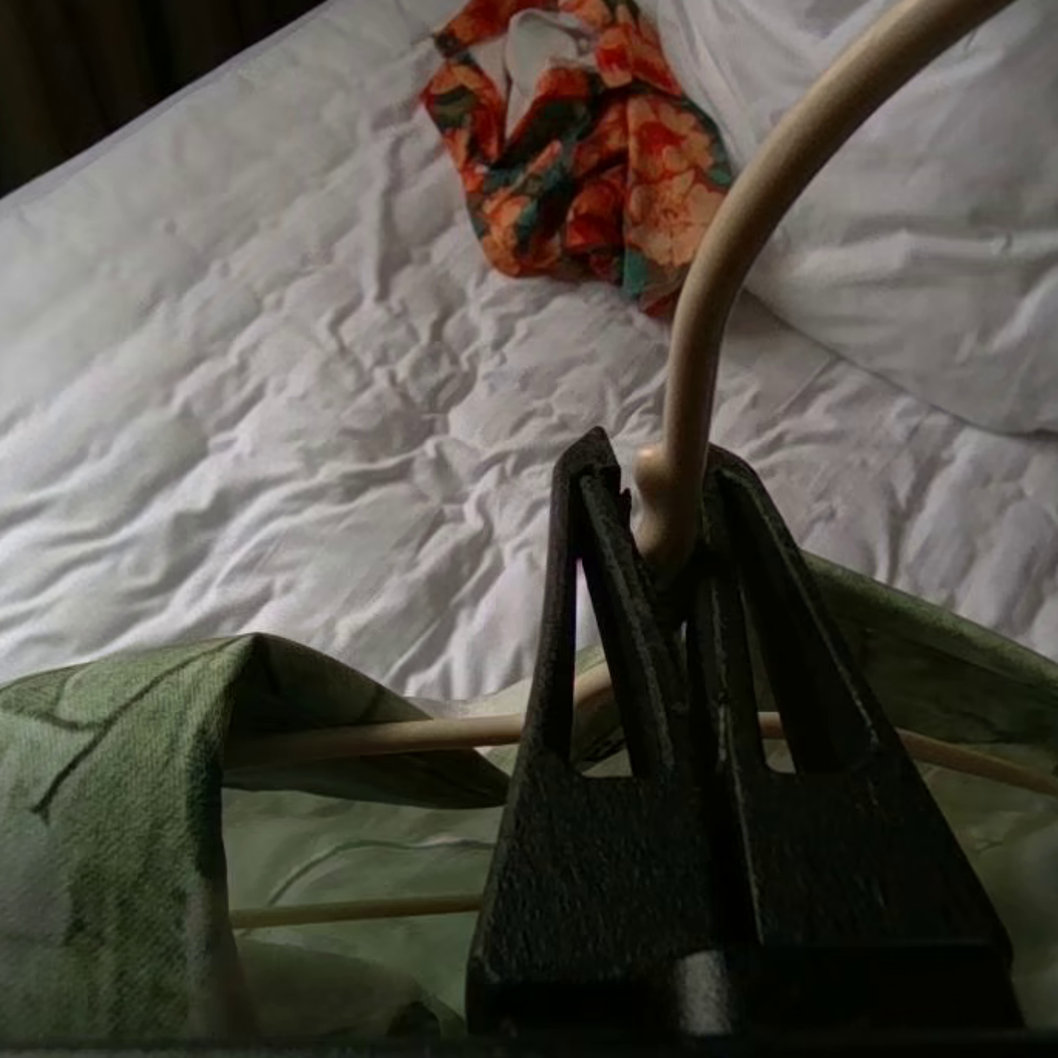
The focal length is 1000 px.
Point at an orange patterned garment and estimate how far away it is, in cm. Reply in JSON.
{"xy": [600, 179], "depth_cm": 86.3}
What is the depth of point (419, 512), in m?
0.776
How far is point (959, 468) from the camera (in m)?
0.853
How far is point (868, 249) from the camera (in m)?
0.829
